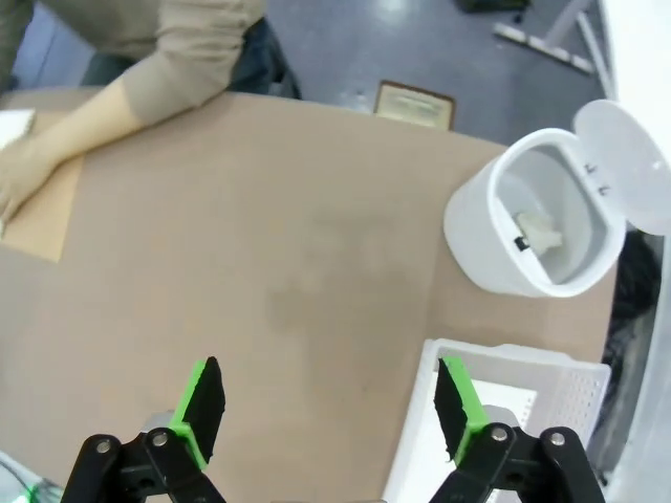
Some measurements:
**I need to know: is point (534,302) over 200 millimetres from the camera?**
yes

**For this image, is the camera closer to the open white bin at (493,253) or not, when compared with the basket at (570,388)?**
yes

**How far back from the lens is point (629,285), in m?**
About 1.175 metres from the camera.

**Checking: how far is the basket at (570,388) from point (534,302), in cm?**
About 11.7 centimetres, straight-line.

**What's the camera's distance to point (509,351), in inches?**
Somewhere near 12.9 inches.

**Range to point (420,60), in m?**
That's 1.345 metres.

